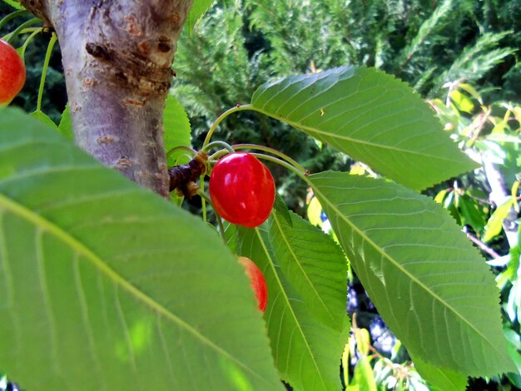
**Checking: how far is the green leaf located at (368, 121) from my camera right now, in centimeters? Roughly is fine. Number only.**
24

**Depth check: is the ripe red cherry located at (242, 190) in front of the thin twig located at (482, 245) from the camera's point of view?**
yep

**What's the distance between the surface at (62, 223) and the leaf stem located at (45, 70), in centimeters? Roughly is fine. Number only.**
12

